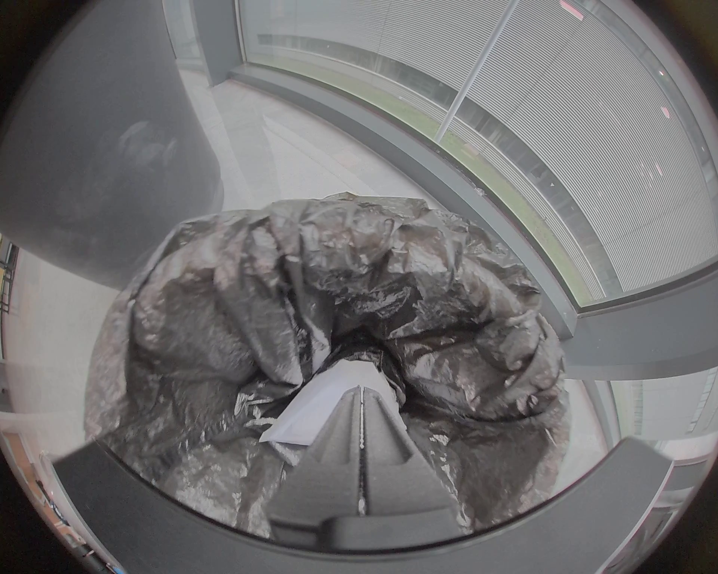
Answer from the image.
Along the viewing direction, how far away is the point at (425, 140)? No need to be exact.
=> 0.36 m
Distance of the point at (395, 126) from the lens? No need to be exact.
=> 0.36 m
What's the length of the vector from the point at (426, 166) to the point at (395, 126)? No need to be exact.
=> 0.14 m
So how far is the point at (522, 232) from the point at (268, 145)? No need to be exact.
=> 0.60 m
